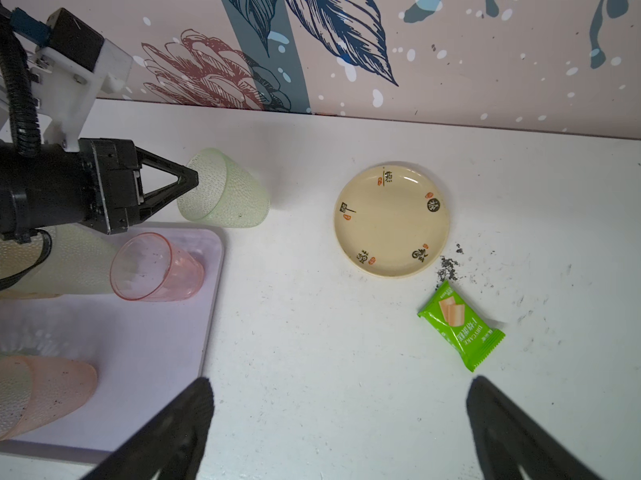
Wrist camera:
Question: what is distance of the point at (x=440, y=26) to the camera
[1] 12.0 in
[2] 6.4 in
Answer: 1

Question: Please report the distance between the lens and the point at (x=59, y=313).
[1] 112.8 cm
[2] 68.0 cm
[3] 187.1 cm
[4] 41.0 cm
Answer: 4

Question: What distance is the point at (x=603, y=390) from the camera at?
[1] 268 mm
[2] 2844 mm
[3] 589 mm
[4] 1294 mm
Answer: 1

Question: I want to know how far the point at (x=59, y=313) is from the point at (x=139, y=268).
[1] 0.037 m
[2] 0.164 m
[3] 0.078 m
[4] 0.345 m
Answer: 2

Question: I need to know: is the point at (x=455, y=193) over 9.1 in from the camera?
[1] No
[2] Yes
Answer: 2

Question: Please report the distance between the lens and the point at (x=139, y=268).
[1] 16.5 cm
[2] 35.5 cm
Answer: 2

